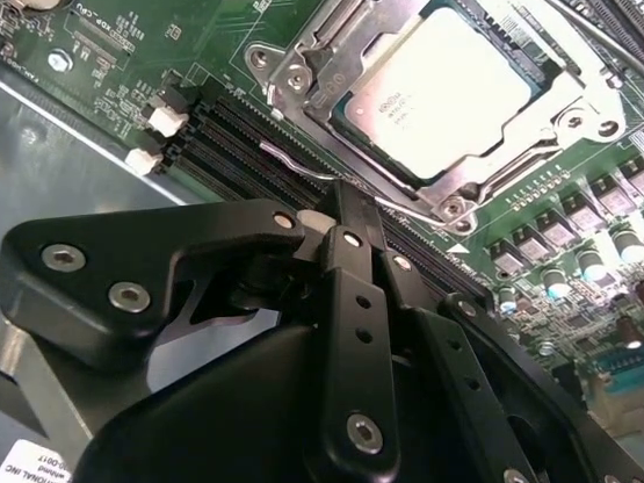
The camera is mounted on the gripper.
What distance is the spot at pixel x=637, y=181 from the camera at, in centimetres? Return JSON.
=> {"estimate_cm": 14.5}
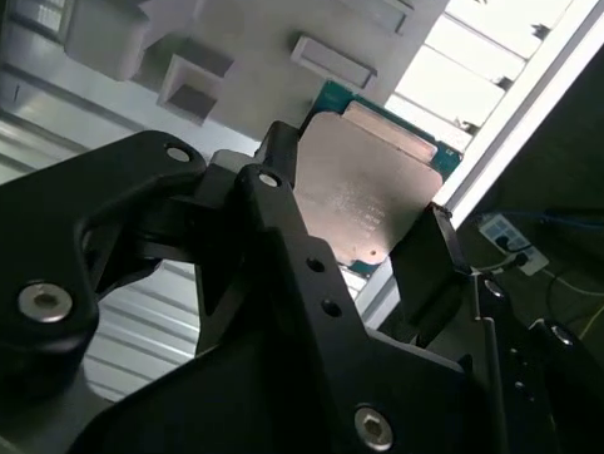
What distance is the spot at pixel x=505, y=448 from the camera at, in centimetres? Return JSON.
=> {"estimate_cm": 7.0}
